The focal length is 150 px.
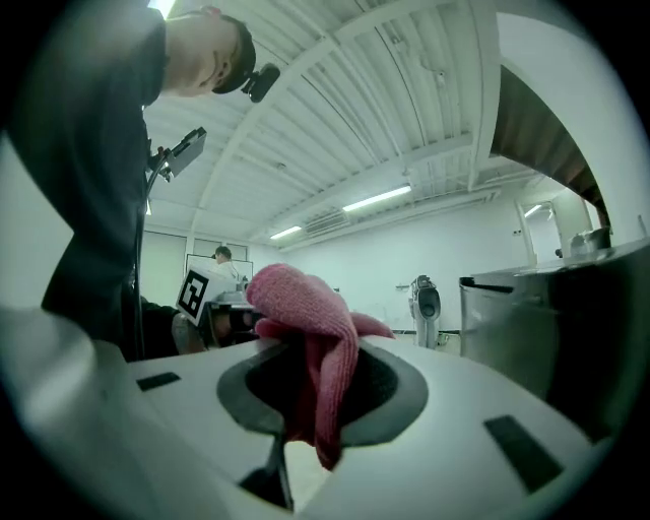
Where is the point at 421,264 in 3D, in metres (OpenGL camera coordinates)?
(2.149, -0.159, -2.975)

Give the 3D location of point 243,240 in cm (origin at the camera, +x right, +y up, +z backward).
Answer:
(-263.4, 56.7, -475.8)

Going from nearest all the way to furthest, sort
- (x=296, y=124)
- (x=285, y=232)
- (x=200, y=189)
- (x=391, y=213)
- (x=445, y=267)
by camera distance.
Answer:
(x=296, y=124), (x=200, y=189), (x=445, y=267), (x=391, y=213), (x=285, y=232)

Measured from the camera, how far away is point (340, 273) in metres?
4.221

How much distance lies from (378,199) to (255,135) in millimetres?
2047

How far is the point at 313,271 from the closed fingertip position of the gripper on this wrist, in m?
4.781

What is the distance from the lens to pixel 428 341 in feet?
6.341

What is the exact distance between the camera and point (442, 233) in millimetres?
2744

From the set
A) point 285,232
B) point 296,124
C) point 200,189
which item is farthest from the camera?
point 285,232

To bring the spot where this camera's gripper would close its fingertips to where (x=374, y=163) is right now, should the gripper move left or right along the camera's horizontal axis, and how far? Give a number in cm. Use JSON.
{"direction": "right", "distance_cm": 79.3}

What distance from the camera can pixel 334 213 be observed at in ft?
11.278

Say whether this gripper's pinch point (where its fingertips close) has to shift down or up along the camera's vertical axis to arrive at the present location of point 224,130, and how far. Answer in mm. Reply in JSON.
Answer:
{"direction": "up", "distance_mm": 1524}

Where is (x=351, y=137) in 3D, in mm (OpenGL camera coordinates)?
(369, 1503, -1623)

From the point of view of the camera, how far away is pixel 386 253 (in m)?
3.493

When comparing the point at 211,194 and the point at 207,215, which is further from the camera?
the point at 207,215

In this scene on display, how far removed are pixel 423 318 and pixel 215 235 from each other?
5.493 metres

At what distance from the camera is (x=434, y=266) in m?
2.810

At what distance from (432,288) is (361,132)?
228.5cm

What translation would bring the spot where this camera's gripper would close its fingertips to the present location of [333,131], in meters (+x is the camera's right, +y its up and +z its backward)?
(0.141, 1.563, -1.430)

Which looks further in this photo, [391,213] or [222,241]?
[222,241]

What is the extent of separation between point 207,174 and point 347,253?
3562 millimetres

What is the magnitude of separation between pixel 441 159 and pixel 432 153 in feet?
1.578

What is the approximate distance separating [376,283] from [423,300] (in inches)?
63.92

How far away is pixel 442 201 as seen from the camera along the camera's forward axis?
2.437 m

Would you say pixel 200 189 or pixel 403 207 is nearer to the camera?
pixel 200 189

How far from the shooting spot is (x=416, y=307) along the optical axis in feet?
6.610

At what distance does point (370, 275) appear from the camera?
3.690m
